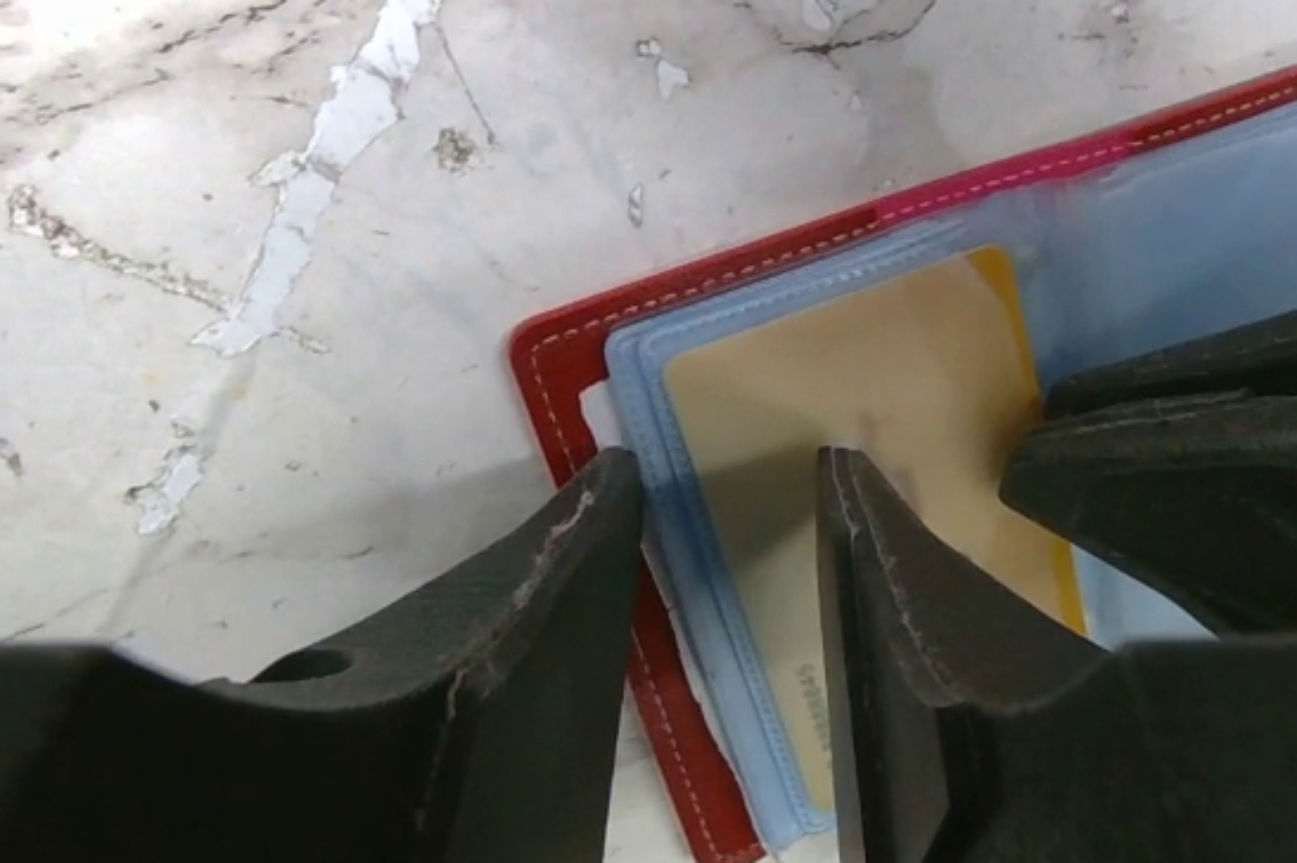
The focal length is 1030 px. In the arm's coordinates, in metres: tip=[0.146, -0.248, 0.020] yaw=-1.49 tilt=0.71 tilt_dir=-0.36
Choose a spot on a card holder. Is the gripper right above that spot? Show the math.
Card holder: pixel (1196, 240)
Spot straight below the gripper: (726, 464)
Error right in the picture ≈ 0.082 m
Error up in the picture ≈ 0.030 m
Picture right, in the arm's axes = (cos(yaw), sin(yaw)) = (cos(-1.49), sin(-1.49)) = (0.081, -0.997)
Picture up, in the arm's axes = (-sin(yaw), cos(yaw)) = (0.997, 0.081)
Move = error right × picture right + error up × picture up = 0.082 × (0.081, -0.997) + 0.030 × (0.997, 0.081) = (0.037, -0.079) m
Goal = tip + move = (0.146, -0.248) + (0.037, -0.079) = (0.183, -0.327) m
Length of the move = √(0.037² + (-0.079)²) = 0.087 m
Lined up (within 0.02 m)? 0.087 ≥ 0.02, so no
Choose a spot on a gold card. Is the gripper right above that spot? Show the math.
Gold card: pixel (895, 375)
Spot straight below the gripper: (726, 464)
Error right in the picture ≈ 0.026 m
Error up in the picture ≈ 0.011 m
Picture right, in the arm's axes = (cos(yaw), sin(yaw)) = (cos(-1.49), sin(-1.49)) = (0.081, -0.997)
Picture up, in the arm's axes = (-sin(yaw), cos(yaw)) = (0.997, 0.081)
Move = error right × picture right + error up × picture up = 0.026 × (0.081, -0.997) + 0.011 × (0.997, 0.081) = (0.013, -0.025) m
Goal = tip + move = (0.146, -0.248) + (0.013, -0.025) = (0.159, -0.273) m
Length of the move = √(0.013² + (-0.025)²) = 0.028 m
Lined up (within 0.02 m)? 0.028 ≥ 0.02, so no
